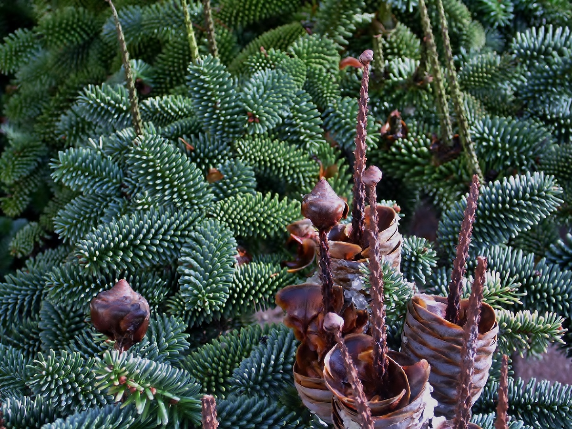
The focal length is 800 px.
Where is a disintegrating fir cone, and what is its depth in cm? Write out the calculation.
Pixel: (120, 315)
Edge pixels: (109, 289), (134, 343)
Apparent size = sqrt((134 - 109)**2 + (343 - 289)**2) = 60 px
Actual size ~ 3.0 cm
Depth = focal length * actual size / apparent size = 800 * 3.0 / 60 = 40.0 cm
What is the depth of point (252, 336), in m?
0.508
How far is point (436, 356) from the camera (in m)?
0.390
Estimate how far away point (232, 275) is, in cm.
52.3
